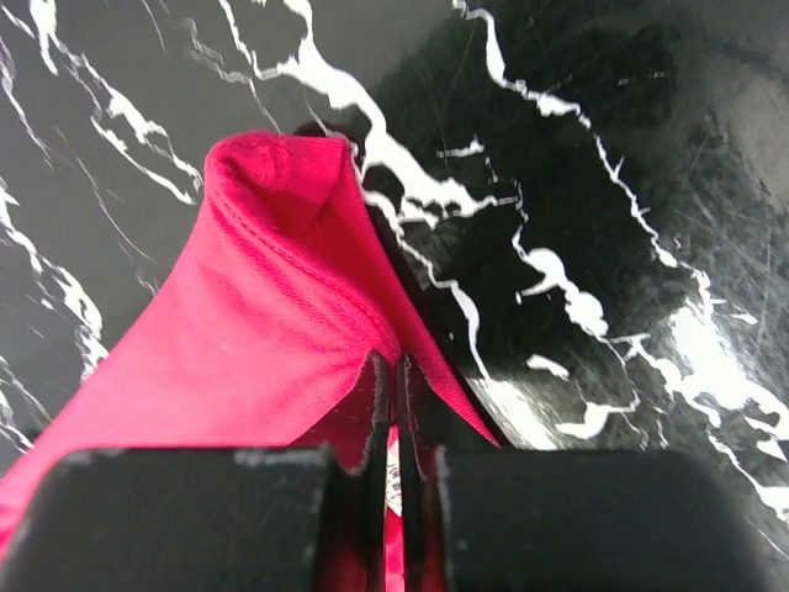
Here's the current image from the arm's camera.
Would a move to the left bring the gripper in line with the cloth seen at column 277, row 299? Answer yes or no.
Yes
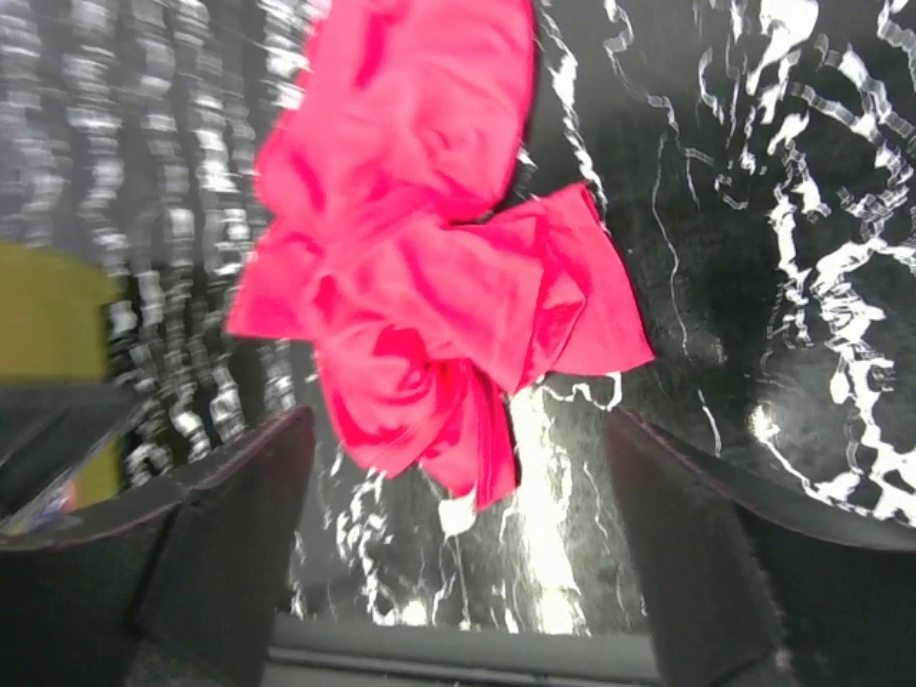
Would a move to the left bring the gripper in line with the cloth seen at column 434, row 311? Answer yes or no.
Yes
